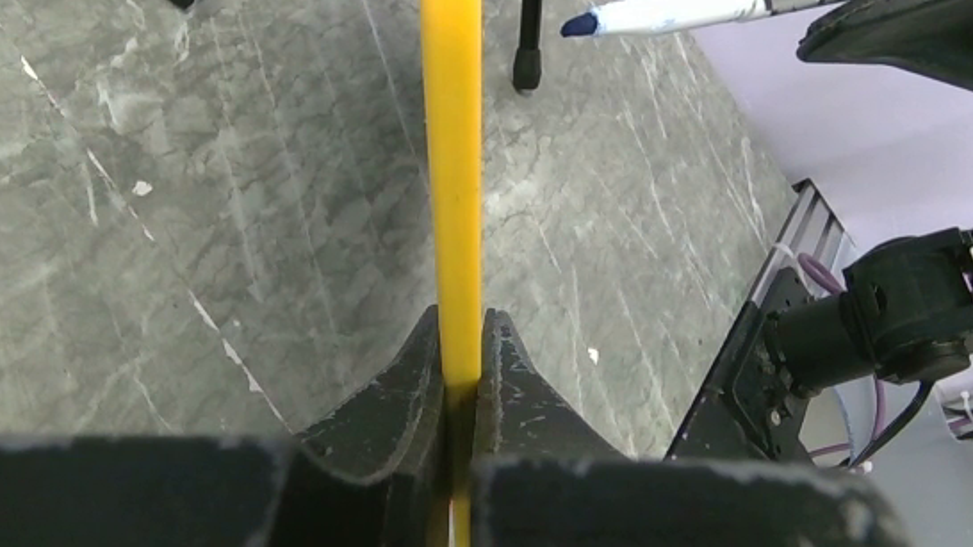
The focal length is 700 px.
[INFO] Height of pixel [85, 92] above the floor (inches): 0.0
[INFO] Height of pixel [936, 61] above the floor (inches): 8.9
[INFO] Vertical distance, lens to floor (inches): 9.7
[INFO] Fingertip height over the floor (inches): 5.5
